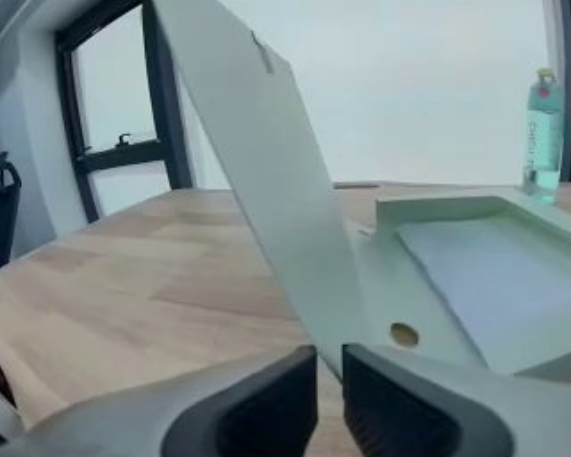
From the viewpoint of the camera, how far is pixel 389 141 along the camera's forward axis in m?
0.926

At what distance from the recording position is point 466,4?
0.619 meters

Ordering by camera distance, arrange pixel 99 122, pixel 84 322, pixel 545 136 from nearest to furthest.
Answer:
pixel 84 322 → pixel 545 136 → pixel 99 122

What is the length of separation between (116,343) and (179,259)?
18.4 cm

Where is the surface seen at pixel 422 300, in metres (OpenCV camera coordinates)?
(0.132, 0.073, 0.240)

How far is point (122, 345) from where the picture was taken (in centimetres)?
25.0

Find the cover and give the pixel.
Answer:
[259, 172]

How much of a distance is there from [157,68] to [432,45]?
1.149 m

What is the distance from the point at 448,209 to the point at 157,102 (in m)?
1.268

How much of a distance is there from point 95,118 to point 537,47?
222.2 centimetres

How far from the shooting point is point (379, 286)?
0.916 feet

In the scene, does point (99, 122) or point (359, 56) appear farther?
point (99, 122)

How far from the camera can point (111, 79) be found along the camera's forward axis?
1.266 metres

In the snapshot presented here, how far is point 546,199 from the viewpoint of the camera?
395mm

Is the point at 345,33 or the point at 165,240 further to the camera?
the point at 345,33

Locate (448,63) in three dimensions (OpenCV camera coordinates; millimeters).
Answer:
(561, -577, 732)

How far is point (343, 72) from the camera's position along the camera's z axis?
0.887 metres

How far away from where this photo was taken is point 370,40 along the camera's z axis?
0.803 m
